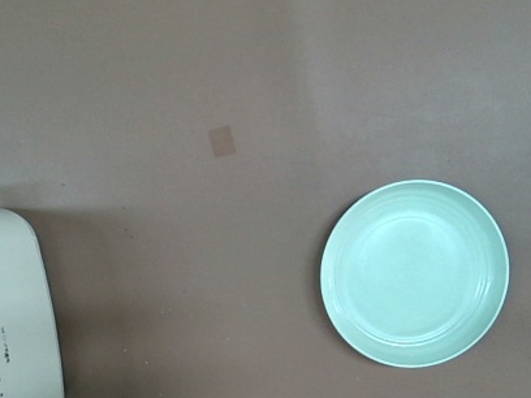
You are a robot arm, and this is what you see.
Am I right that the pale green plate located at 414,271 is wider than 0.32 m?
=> no
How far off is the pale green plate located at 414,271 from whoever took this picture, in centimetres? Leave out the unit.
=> 55
